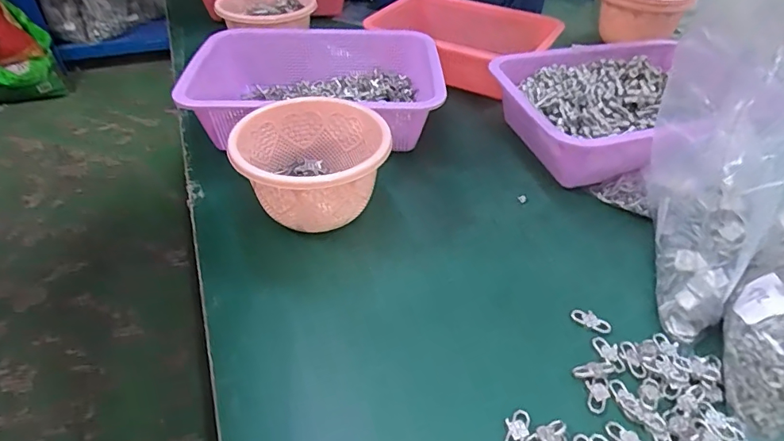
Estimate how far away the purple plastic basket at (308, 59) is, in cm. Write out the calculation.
Endpoints: (172, 90), (447, 92)
Actual size ≈ 35.5 cm
Size in the image = √((447 − 172)² + (92 − 90)²) = 275 px
Focal length ≈ 490 px
Depth = focal length × actual size ÷ size in the image = 490 × 35.5 ÷ 275 = 63.3 cm
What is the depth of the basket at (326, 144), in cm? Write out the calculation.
Endpoints: (226, 152), (391, 152)
Actual size ≈ 16.5 cm
Size in the image = 391 − 226 = 165 px
Depth = focal length × actual size ÷ size in the image = 490 × 16.5 ÷ 165 = 49.0 cm
